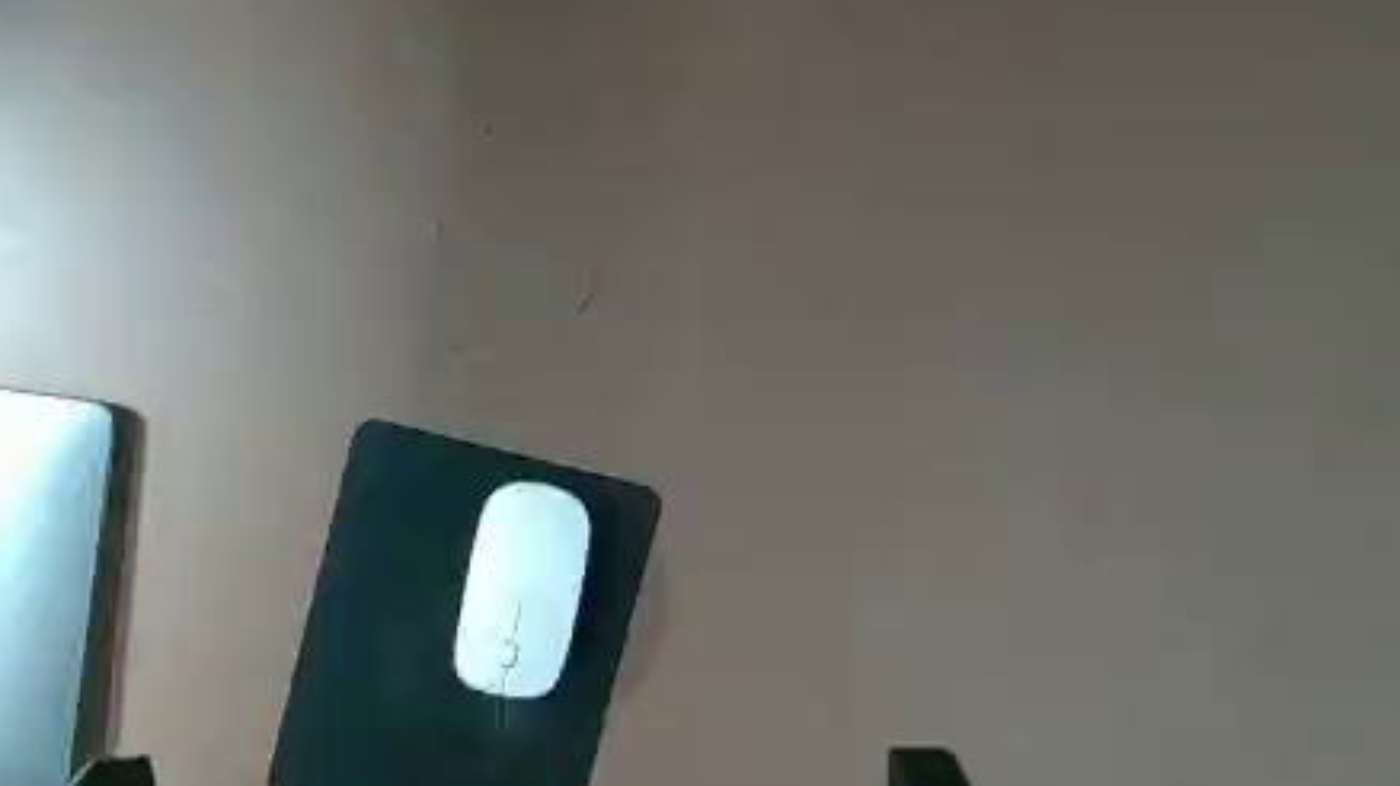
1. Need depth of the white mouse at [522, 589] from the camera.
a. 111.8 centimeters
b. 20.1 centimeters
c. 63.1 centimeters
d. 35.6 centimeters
c
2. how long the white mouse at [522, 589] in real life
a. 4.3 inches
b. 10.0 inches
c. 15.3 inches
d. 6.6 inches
a
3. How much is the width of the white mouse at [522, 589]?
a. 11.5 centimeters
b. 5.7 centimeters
b
